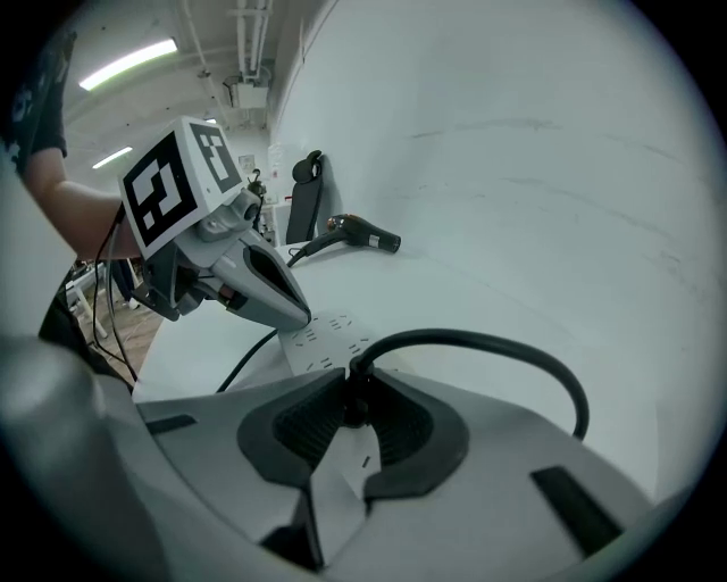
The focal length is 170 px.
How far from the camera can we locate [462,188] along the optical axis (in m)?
0.300

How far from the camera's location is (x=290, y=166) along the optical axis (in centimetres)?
114.0

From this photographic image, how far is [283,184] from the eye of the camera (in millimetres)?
1203

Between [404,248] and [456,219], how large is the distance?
17.6cm

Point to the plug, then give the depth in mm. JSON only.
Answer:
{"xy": [358, 365], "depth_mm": 100}

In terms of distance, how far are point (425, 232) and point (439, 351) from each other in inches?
13.24

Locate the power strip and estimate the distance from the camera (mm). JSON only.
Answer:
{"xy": [320, 340], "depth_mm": 165}

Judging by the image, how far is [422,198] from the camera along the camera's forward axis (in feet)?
1.316

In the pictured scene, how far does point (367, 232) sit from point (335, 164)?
1.914 ft

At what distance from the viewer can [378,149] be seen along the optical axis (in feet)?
1.555

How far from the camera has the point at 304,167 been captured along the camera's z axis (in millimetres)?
878

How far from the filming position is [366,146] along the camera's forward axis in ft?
1.713

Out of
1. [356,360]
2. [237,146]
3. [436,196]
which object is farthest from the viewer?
[237,146]

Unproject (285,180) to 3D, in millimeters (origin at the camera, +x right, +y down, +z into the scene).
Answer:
(-608, -866, 1186)

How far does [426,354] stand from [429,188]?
382 mm

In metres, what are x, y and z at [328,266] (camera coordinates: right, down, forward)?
(-0.074, -0.048, 0.385)

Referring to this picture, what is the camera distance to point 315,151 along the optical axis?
2.588ft

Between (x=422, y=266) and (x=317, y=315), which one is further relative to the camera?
(x=422, y=266)

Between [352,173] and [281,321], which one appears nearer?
[281,321]
